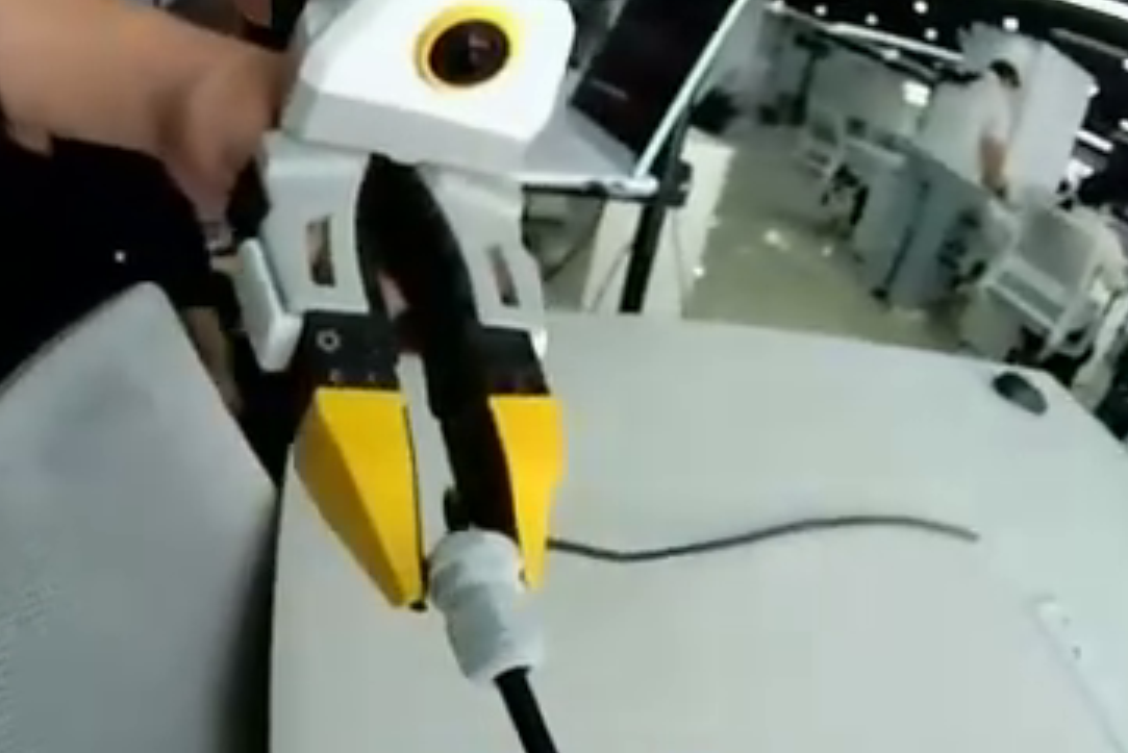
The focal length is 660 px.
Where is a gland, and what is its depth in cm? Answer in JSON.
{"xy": [482, 588], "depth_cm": 13.4}
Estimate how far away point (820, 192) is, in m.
4.29
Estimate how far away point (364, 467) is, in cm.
14.0
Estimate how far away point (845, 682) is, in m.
0.37
